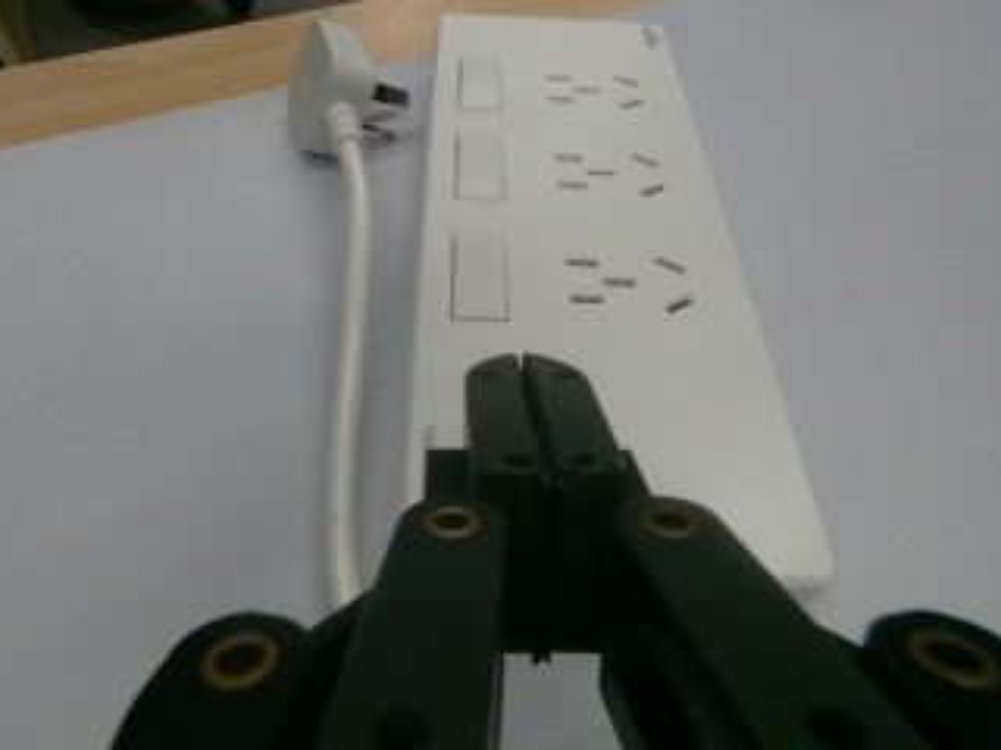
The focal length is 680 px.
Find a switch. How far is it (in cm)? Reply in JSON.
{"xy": [480, 257], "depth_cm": 17.6}
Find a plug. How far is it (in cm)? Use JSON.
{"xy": [342, 98], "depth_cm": 21.8}
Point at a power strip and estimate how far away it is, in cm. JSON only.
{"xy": [580, 273], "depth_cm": 17.4}
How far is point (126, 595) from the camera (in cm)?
14.7
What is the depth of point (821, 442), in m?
0.175
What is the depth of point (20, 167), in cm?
23.1
